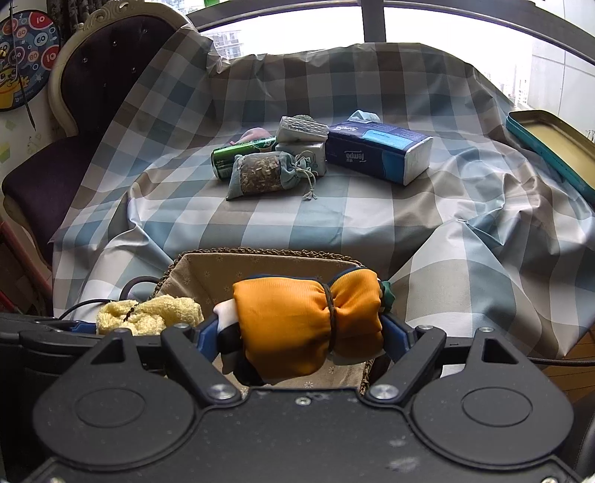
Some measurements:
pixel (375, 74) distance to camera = 0.59 meters
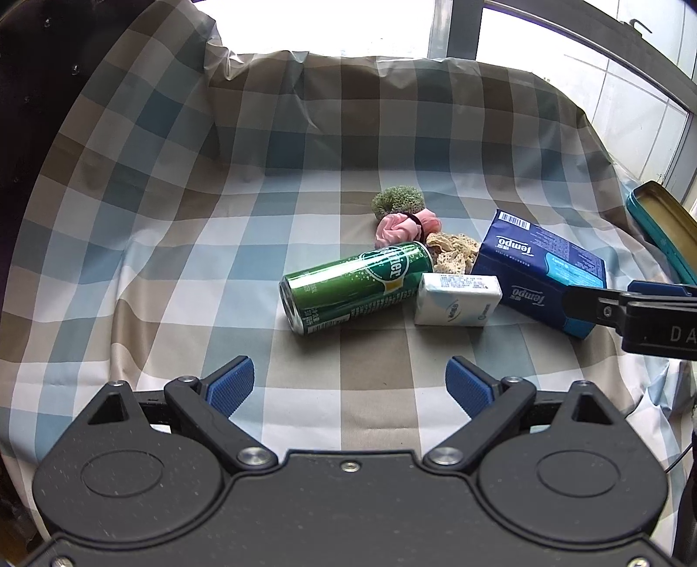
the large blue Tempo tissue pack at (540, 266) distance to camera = 0.29 meters
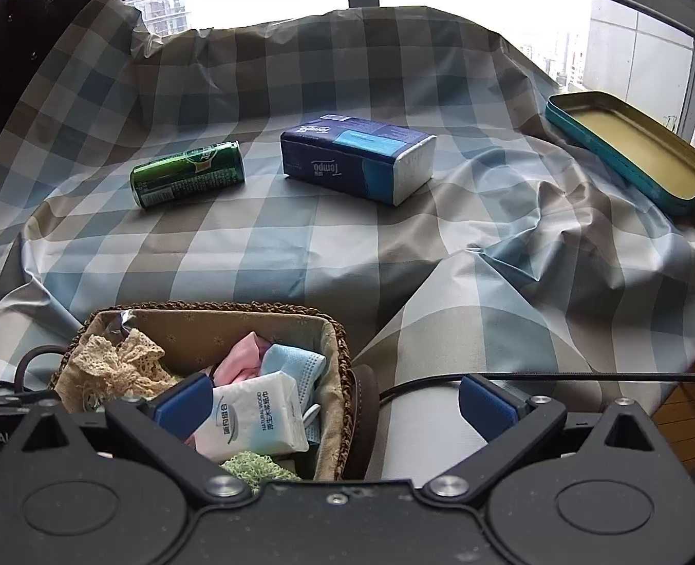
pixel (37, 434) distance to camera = 0.06 meters
